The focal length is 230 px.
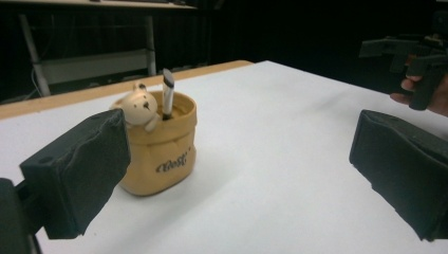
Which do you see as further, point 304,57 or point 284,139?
point 304,57

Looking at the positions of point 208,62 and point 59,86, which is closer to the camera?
point 208,62

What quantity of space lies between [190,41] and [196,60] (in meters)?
0.25

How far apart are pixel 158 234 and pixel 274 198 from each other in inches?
4.50

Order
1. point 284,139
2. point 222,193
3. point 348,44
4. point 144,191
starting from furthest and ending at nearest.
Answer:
point 348,44
point 284,139
point 222,193
point 144,191

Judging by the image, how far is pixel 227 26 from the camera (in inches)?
57.09

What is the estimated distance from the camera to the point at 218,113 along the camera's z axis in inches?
14.97

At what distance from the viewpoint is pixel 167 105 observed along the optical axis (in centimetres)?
16.9

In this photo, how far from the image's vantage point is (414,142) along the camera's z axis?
0.07 m

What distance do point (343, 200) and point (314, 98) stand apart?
11.55 inches

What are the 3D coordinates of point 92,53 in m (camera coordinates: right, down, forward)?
(-0.998, -0.558, 1.740)

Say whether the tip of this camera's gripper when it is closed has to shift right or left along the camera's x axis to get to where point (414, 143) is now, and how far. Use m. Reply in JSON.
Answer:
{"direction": "right", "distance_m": 0.044}

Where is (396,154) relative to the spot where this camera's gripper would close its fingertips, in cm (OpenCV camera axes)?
(4.2, 0.2, -4.4)

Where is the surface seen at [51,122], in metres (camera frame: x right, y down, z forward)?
(-0.240, -0.006, 0.317)

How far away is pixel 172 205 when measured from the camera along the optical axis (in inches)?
8.35

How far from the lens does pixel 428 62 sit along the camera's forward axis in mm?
281

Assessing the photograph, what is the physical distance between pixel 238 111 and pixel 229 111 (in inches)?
0.59

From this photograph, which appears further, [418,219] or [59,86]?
[59,86]

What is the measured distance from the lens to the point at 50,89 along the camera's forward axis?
1.68 m

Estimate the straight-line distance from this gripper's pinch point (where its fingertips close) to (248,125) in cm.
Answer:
24.5

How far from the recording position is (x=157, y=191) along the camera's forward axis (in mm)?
214

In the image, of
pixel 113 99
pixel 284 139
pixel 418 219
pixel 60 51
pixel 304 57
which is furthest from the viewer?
pixel 60 51

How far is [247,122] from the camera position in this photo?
36.4 cm

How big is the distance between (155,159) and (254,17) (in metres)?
1.33

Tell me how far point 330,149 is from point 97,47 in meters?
1.92

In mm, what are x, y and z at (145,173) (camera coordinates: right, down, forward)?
(-67, 41, 198)

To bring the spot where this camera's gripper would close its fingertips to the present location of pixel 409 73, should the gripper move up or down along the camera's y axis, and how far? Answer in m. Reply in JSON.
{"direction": "up", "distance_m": 0.074}
